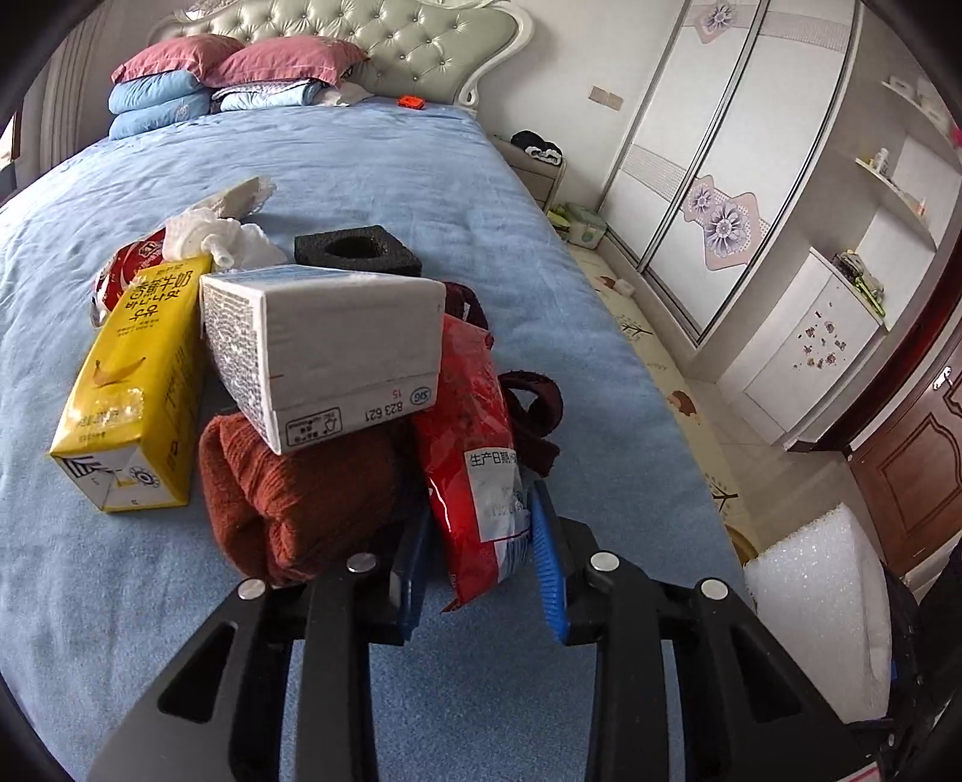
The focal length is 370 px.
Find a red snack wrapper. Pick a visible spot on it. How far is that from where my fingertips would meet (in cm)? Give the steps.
Where the fingertips would meet: pixel (482, 499), depth ≈ 13.1 cm
Red snack wrapper: pixel (475, 446), depth ≈ 11.3 cm
Forward = object depth − fingertip depth = 11.3 − 13.1 = -1.8 cm
Right of the fingertips ≈ -0.2 cm
Down from the fingertips ≈ -2.1 cm
Distance = √(forward² + right² + down²) = √((-1.8)² + (-0.2)² + (-2.1)²) = 2.8 cm
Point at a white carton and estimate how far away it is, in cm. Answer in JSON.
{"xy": [325, 349], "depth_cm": 7.6}
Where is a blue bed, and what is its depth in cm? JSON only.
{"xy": [391, 157], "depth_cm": 46.9}
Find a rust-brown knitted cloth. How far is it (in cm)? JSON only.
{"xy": [301, 500], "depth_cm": 8.1}
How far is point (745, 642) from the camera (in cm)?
4.8
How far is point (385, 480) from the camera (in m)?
0.102
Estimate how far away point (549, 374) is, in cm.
21.3
